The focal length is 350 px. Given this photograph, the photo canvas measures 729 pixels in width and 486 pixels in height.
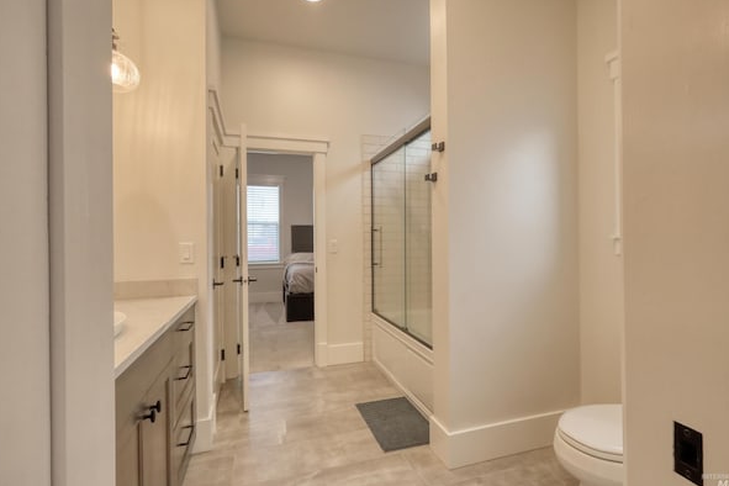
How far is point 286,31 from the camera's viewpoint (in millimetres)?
3108

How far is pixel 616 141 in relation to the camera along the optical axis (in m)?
1.86

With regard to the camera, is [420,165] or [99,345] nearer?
[99,345]

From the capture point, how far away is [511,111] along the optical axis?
1.96 m

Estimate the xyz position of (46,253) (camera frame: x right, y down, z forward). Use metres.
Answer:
(-0.32, 0.01, 0.35)

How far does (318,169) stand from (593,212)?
7.55 feet

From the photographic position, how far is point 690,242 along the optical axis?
556 millimetres

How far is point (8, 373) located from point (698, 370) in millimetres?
862

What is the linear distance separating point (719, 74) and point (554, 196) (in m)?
1.65

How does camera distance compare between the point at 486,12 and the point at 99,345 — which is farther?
the point at 486,12

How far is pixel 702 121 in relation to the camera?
20.9 inches

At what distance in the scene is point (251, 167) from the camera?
22.1ft

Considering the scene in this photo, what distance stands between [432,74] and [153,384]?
6.58 feet

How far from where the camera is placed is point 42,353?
1.11 feet

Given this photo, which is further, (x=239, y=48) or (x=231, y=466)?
(x=239, y=48)

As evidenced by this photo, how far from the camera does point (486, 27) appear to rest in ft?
6.24

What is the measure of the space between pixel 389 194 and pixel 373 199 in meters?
0.25

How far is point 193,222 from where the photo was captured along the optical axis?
2.05 metres

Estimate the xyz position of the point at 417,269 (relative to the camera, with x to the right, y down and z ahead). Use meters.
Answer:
(0.44, 0.22, 2.88)

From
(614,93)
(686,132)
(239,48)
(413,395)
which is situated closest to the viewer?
(686,132)

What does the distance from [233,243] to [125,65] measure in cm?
165

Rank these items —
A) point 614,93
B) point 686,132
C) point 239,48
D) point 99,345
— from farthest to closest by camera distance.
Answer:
1. point 239,48
2. point 614,93
3. point 686,132
4. point 99,345

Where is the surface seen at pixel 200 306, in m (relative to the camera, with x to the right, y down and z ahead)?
(-0.98, 0.38, 2.08)
